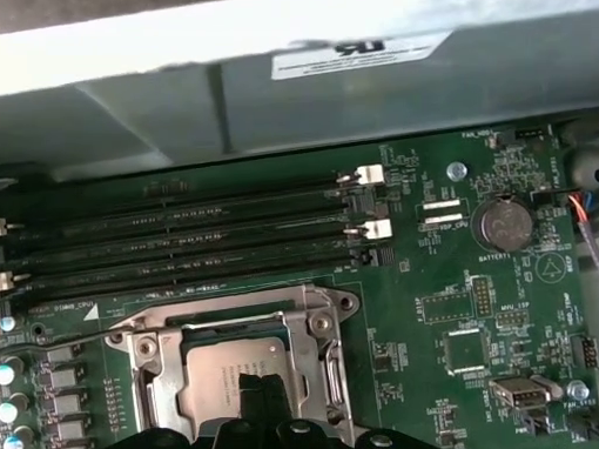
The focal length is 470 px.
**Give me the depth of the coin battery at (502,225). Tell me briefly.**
Relative to the camera, the coin battery at (502,225) sits at a depth of 18.2 cm.

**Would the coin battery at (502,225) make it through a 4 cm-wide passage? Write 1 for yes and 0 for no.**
1

